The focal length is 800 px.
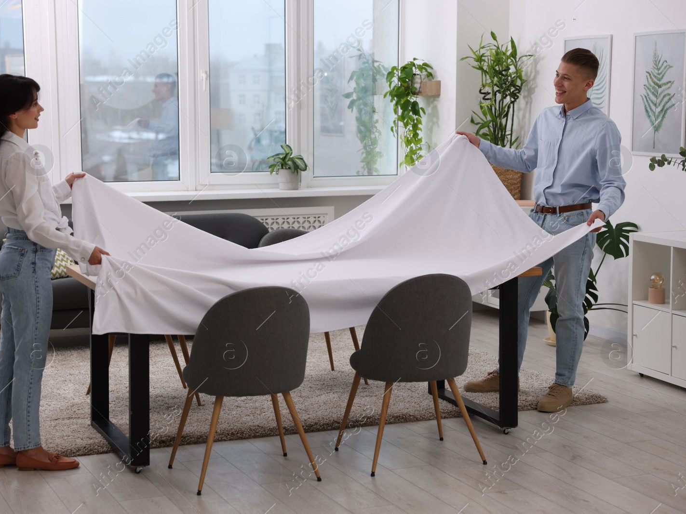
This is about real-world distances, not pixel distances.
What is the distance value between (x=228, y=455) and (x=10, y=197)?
1320 mm

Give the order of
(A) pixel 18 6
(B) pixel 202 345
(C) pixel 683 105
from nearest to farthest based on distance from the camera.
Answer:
(B) pixel 202 345, (C) pixel 683 105, (A) pixel 18 6

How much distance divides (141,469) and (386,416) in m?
1.06

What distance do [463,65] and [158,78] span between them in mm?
2279

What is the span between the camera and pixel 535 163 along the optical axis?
4082 millimetres

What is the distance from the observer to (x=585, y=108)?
3802 mm

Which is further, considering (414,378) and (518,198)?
(518,198)

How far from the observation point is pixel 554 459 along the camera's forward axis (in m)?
3.24

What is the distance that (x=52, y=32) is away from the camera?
554 centimetres

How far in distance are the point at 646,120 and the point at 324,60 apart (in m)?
2.65

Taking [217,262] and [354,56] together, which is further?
[354,56]

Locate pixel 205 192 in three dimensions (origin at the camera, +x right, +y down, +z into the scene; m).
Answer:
(-1.02, -0.48, 5.93)

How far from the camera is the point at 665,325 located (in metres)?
4.22

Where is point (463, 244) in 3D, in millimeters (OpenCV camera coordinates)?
(552, -58, 3681)

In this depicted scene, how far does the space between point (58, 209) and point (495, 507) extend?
1.95 m

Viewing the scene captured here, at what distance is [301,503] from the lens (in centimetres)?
278

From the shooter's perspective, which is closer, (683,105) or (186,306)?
(186,306)

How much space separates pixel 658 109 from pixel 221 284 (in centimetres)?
307

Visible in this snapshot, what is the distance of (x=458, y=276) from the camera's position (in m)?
3.24

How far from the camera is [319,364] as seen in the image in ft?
15.4

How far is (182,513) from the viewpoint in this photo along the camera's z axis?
268 cm

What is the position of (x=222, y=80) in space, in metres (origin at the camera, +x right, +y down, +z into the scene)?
(-0.93, -1.36, 6.12)

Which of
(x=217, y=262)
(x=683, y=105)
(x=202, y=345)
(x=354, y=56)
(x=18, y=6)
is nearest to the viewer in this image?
(x=202, y=345)
